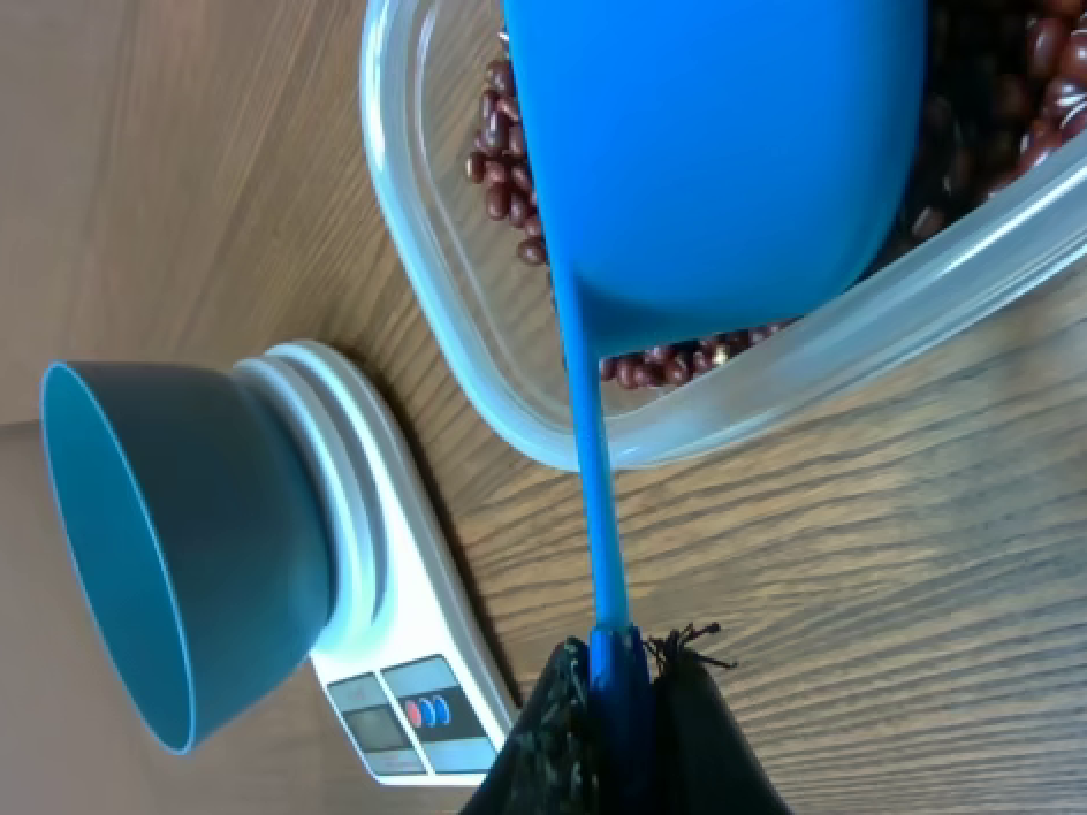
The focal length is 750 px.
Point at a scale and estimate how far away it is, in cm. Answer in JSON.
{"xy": [404, 657], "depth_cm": 32.8}
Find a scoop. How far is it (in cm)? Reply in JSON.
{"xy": [719, 111], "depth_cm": 9.3}
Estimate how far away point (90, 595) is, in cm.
35.9
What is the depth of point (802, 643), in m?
0.208
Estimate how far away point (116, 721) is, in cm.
89.9
